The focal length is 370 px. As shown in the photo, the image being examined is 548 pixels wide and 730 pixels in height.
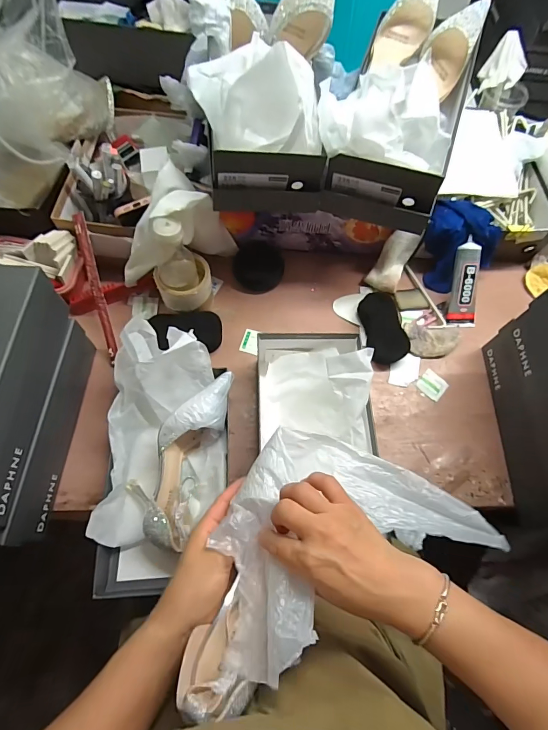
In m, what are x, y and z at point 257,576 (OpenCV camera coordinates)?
(-0.015, 0.196, 0.340)

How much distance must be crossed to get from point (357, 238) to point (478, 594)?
2.381 feet

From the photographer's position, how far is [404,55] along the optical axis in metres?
0.570

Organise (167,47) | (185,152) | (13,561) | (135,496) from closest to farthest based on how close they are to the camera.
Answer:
(135,496), (185,152), (167,47), (13,561)

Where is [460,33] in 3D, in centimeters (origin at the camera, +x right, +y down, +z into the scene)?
(26.3, -46.9, 51.8)

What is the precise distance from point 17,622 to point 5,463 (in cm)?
117.0

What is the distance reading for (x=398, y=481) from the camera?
405 millimetres

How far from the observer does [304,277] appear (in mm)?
700

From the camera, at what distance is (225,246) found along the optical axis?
664 mm

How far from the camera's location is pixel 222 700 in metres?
0.269

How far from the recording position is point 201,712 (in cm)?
24.7

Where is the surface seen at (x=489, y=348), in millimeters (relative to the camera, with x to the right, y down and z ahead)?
(371, -29, 632)

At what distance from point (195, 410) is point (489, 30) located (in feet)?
3.801

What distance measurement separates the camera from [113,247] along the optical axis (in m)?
0.618

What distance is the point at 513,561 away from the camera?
2.256ft

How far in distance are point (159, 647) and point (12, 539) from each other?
248mm

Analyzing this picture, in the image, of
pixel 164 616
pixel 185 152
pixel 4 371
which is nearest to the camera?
pixel 164 616

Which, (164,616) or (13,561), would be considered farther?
(13,561)

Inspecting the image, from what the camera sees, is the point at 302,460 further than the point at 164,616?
Yes

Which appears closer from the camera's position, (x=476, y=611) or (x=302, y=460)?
(x=476, y=611)

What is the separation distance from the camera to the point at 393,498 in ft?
1.306

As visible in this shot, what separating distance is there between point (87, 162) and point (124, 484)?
584 mm

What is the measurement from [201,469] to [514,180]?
0.765 meters
